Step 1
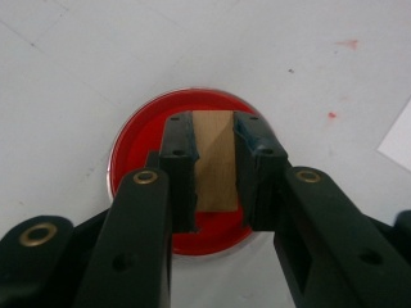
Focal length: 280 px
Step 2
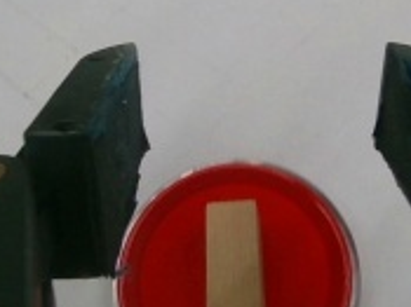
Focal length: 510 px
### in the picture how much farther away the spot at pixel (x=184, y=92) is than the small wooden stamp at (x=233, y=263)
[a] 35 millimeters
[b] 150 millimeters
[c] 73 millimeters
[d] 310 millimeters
c

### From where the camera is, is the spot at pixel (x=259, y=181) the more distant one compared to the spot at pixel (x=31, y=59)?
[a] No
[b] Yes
a

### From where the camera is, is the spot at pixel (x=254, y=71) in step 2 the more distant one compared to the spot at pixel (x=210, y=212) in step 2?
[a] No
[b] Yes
b

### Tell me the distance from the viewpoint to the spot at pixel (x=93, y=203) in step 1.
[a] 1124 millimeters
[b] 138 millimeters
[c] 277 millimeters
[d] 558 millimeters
b

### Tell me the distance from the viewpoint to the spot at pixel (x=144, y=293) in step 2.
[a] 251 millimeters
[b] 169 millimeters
b

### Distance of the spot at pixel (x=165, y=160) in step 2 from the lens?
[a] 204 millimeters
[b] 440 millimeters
a

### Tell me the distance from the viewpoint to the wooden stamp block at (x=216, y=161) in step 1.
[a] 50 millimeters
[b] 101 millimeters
b

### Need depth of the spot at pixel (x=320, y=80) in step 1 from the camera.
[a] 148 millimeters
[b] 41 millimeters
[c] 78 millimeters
a

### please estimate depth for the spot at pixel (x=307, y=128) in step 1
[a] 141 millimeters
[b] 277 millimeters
a

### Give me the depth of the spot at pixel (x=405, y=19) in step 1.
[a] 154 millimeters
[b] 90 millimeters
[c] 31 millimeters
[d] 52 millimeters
a

